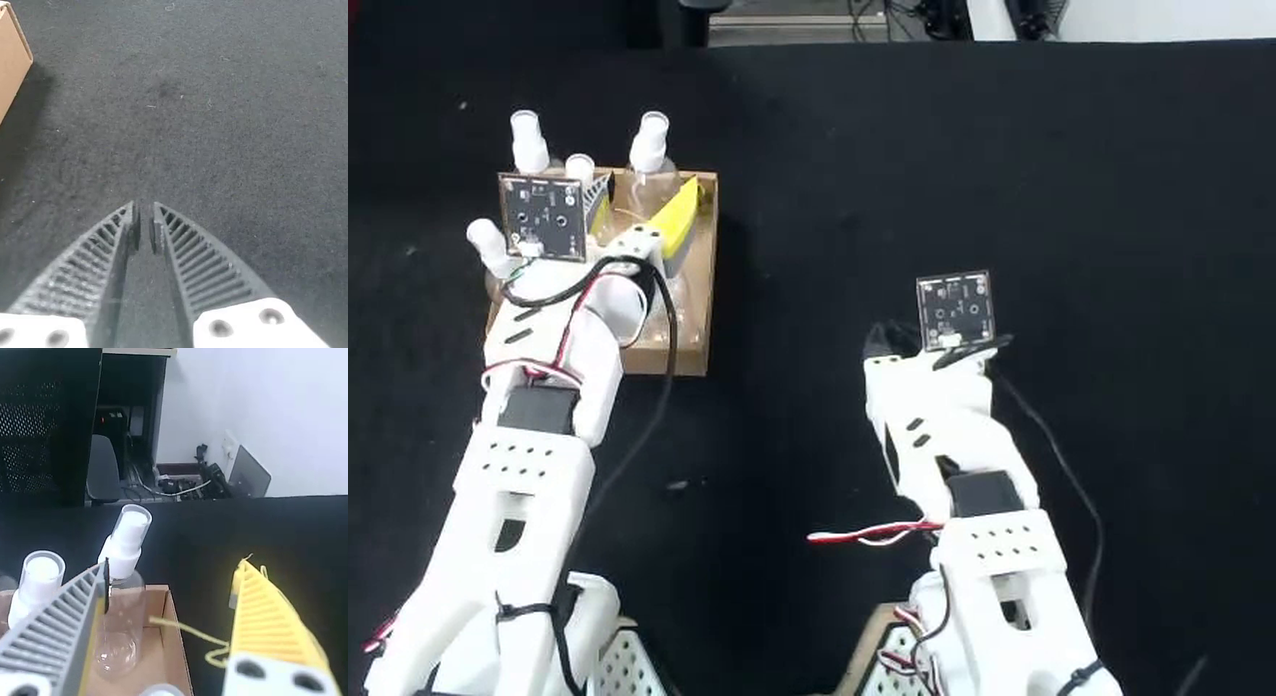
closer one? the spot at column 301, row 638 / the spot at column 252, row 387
The spot at column 301, row 638 is closer to the camera.
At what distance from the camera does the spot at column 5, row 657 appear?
Maybe 77 millimeters.
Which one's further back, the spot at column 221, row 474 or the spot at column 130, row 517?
The spot at column 221, row 474 is farther.
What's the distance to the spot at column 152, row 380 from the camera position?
That's 1447 millimeters.
